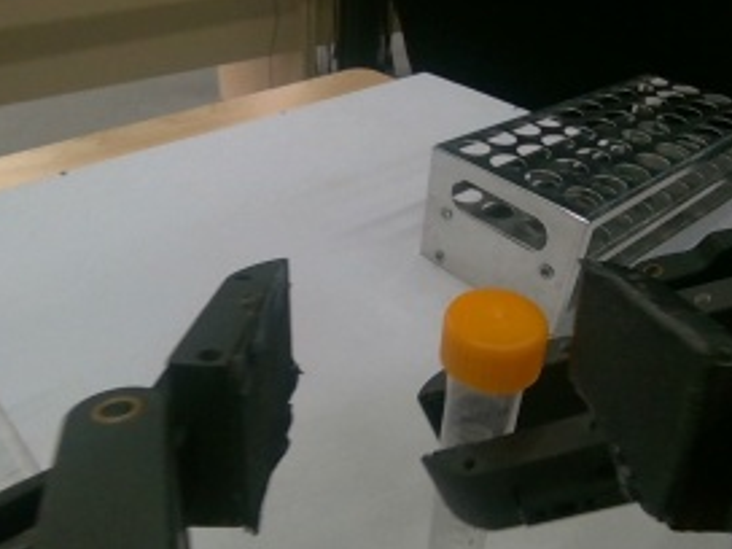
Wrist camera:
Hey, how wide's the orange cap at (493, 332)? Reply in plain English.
I'd say 2.1 cm.
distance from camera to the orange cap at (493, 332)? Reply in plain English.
Close to 11.6 cm.
